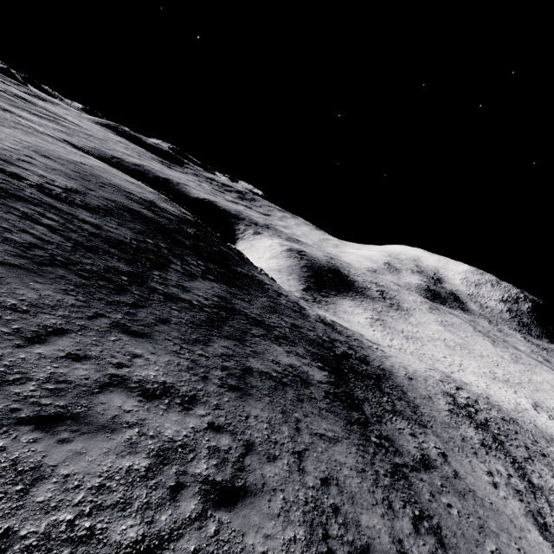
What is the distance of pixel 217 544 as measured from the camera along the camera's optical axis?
17.5 ft

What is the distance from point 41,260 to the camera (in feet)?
32.1

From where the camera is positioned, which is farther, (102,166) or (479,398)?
(479,398)

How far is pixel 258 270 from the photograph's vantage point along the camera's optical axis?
3572 centimetres

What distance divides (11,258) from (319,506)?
12.1m

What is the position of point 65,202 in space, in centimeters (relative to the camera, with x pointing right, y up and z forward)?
(-1171, 414, 1532)

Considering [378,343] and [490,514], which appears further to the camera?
[378,343]

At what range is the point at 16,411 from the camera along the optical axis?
5254 millimetres

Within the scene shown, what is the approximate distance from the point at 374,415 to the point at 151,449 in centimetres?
1493

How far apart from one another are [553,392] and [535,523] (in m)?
61.7

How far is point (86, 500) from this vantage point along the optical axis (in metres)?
4.69

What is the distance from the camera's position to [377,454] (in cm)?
1309

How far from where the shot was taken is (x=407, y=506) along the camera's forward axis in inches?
420

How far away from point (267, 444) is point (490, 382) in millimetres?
62497

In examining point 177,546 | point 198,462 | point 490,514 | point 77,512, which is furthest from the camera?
point 490,514

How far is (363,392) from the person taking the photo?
19.9 m

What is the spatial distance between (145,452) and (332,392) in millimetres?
12360

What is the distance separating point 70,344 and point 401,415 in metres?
21.1

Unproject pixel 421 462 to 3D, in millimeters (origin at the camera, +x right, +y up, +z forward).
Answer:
(8040, -10296, 15359)

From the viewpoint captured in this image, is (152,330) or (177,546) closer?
(177,546)

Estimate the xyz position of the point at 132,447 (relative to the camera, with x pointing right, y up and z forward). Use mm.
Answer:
(-3126, -3689, 6008)

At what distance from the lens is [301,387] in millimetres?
14273

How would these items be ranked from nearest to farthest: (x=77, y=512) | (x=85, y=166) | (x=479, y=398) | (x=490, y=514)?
(x=77, y=512) < (x=490, y=514) < (x=85, y=166) < (x=479, y=398)
